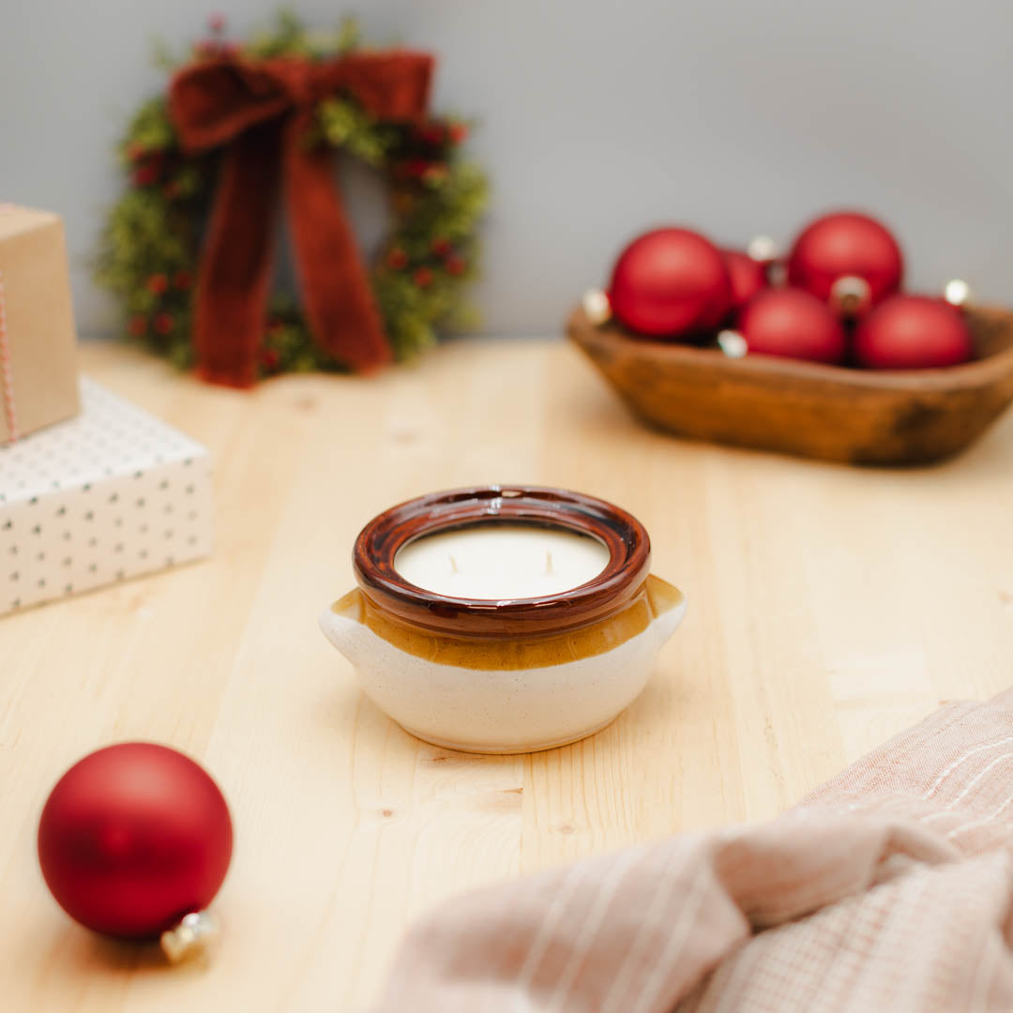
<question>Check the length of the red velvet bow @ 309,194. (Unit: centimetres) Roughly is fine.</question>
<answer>Judging from the image, the red velvet bow @ 309,194 is about 19 centimetres long.</answer>
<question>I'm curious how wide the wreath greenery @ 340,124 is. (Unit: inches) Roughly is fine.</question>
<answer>Side to side, the width of the wreath greenery @ 340,124 is about 9 inches.</answer>
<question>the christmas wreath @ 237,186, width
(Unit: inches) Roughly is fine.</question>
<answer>The real-world width of the christmas wreath @ 237,186 is close to 9 inches.</answer>
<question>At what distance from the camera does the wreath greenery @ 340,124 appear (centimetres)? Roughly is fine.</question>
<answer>Looking through the camera, the wreath greenery @ 340,124 is about 111 centimetres away.</answer>
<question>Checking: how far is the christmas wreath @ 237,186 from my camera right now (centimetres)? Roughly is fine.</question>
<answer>The z-distance from the camera to the christmas wreath @ 237,186 is 114 centimetres.</answer>
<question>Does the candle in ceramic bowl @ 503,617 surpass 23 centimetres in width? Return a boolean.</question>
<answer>false</answer>
